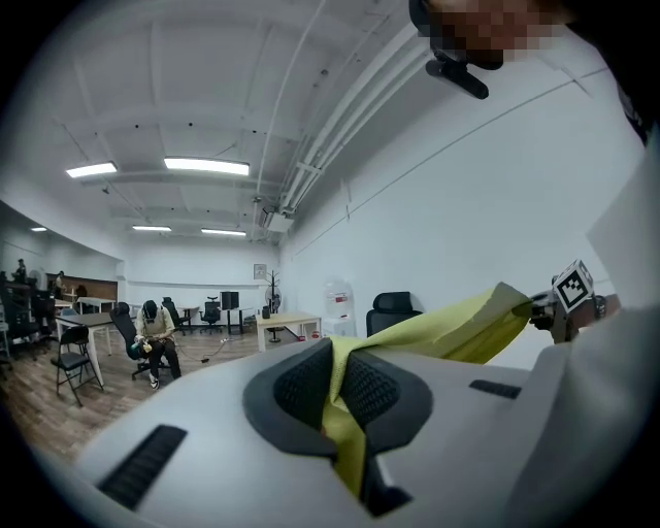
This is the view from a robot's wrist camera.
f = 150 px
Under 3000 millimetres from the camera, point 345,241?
yep
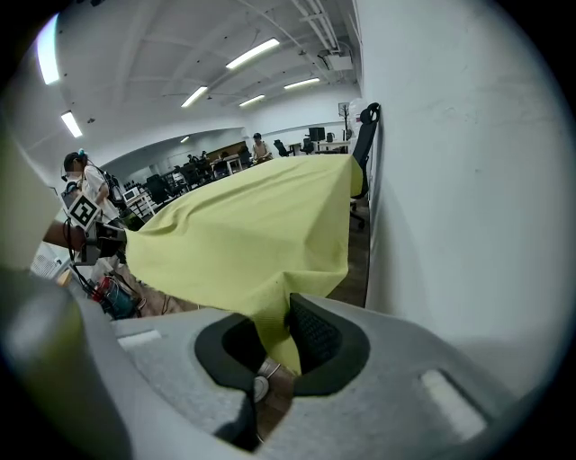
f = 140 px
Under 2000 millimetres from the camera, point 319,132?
nope
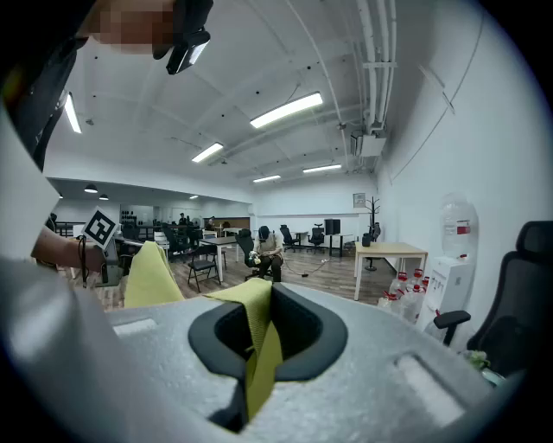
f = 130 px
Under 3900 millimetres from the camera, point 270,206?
nope
